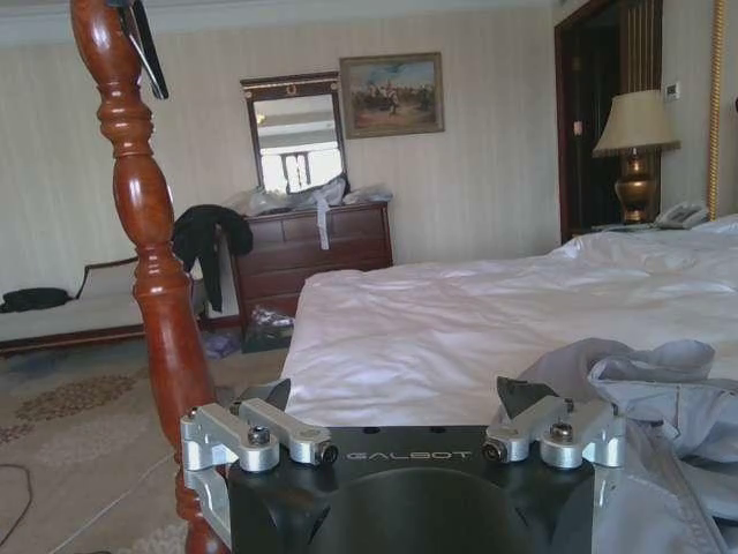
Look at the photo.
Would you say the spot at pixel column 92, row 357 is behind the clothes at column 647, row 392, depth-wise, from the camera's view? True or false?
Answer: True
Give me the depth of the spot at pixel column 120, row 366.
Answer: 302.6cm
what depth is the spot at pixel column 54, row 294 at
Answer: 347.3cm
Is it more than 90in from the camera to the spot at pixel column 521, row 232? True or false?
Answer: True
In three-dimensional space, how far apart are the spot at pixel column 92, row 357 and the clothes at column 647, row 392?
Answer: 369.7cm
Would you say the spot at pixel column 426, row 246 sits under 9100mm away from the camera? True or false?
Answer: True
